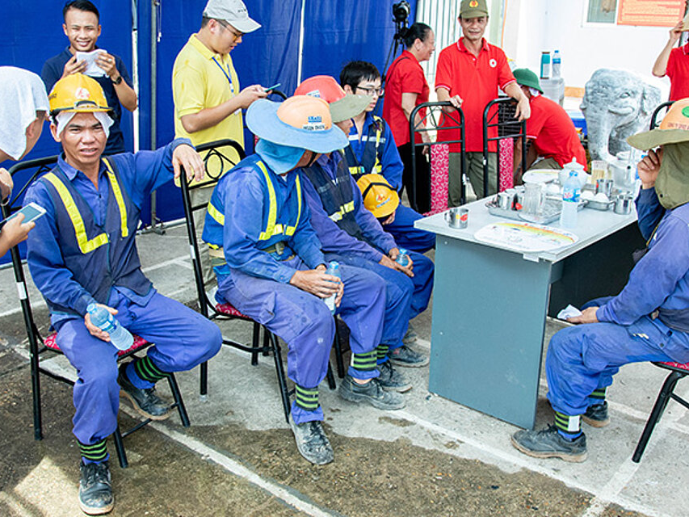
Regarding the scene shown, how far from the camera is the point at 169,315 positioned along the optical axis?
2.95 m

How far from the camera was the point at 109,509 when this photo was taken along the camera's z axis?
2.65 meters

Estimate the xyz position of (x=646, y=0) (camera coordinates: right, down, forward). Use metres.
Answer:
(5.13, -4.38, 11.82)

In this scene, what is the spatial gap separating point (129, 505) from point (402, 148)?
401cm

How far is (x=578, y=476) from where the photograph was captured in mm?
2916

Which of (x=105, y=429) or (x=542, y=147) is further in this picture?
(x=542, y=147)

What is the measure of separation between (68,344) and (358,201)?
5.92 ft

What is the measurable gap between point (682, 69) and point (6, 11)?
16.6 feet

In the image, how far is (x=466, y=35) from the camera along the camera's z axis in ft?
17.8

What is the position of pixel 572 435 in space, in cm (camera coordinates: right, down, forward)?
(98, 77, 301)

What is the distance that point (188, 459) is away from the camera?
9.77ft

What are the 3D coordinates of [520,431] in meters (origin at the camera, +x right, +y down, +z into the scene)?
(0.80, 0.79, 3.16)

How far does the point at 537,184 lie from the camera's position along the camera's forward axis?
3535 millimetres

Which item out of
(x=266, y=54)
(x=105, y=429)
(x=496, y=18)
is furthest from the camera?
(x=496, y=18)

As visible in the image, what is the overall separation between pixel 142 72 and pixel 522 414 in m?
3.92

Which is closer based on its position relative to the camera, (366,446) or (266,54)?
(366,446)

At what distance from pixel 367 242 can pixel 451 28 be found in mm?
6092

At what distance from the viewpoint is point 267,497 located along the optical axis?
9.03 feet

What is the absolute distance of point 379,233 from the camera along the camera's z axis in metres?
3.91

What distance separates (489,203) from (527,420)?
1211 millimetres

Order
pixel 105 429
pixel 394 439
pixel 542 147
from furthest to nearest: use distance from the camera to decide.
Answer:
pixel 542 147
pixel 394 439
pixel 105 429

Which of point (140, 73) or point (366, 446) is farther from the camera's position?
point (140, 73)

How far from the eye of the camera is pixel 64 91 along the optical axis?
273 cm
